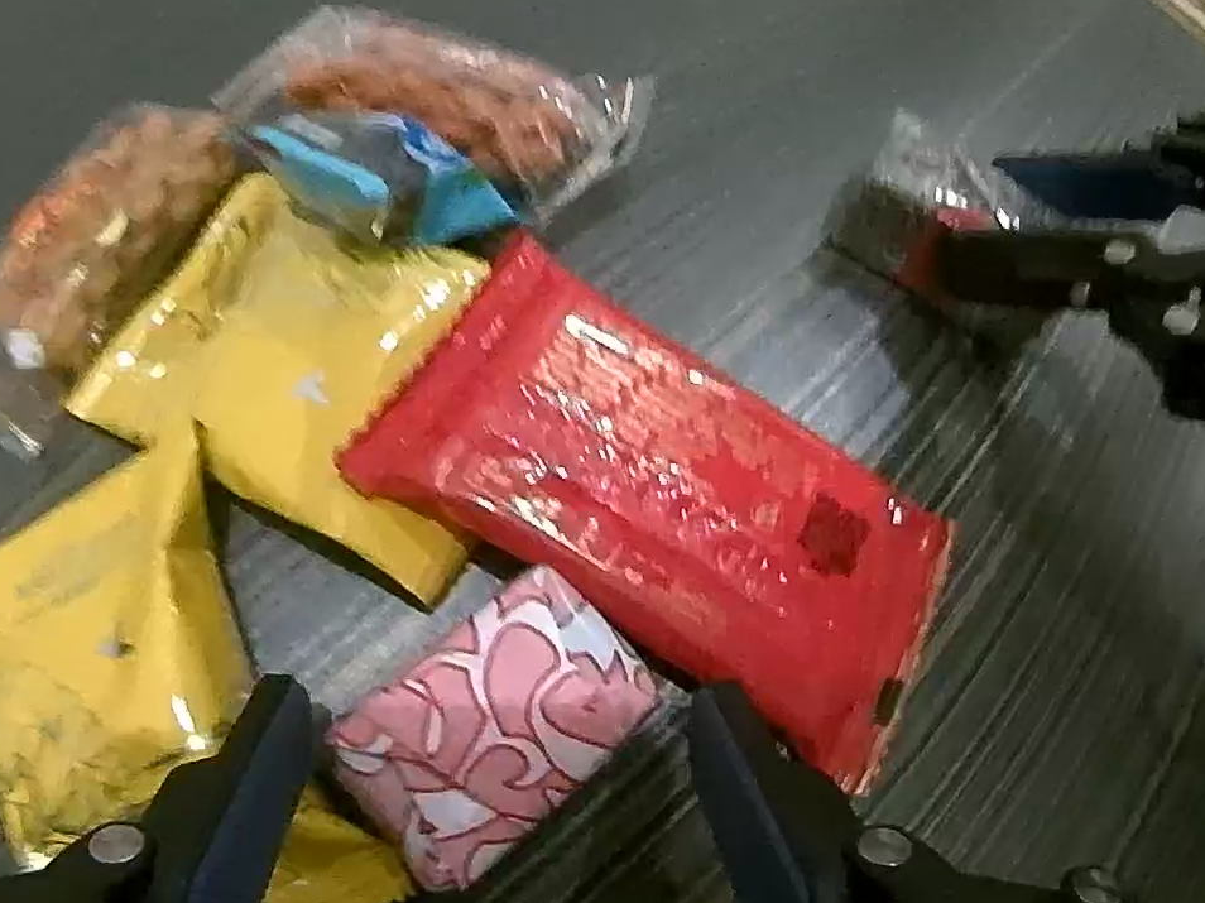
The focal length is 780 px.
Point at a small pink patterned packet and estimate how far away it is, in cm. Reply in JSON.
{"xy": [518, 706], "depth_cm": 11.4}
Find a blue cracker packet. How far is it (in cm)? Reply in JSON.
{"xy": [378, 177], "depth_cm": 12.8}
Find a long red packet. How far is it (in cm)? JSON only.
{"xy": [553, 427], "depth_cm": 13.4}
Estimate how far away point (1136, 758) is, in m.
0.130
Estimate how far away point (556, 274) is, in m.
0.148
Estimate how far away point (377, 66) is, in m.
0.170
